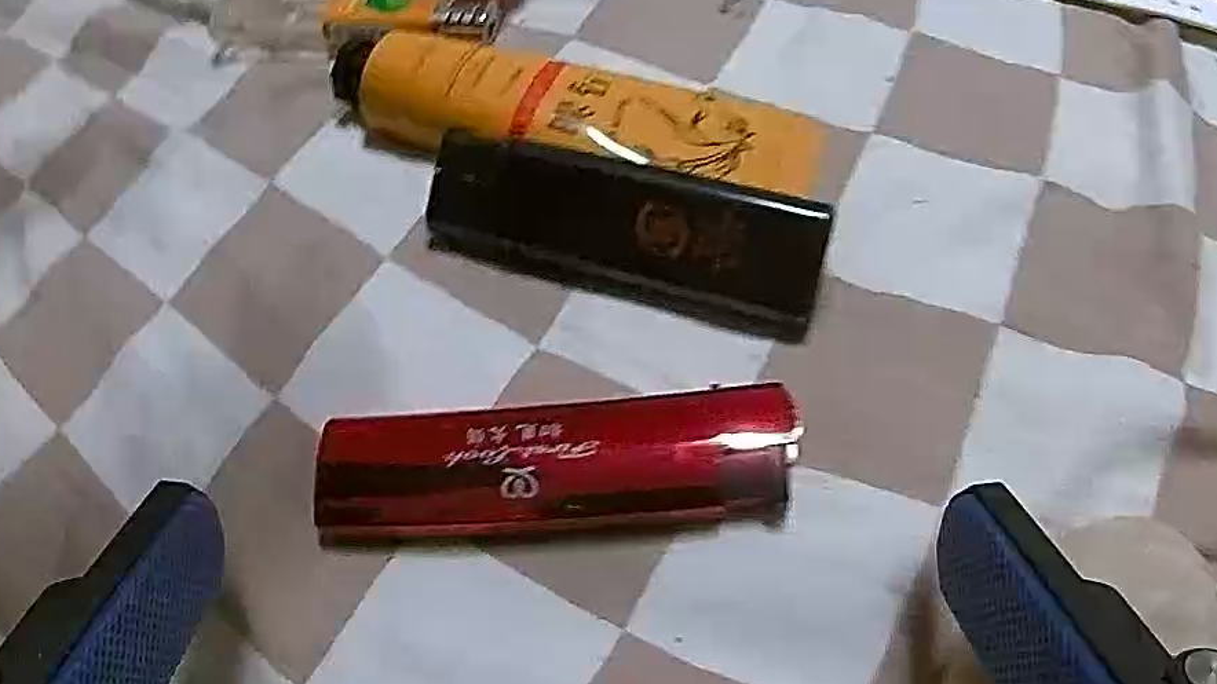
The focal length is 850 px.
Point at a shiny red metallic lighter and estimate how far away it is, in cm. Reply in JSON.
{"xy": [672, 457], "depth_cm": 13.0}
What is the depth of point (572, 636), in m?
0.12
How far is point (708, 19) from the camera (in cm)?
20.9
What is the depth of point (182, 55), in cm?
22.8
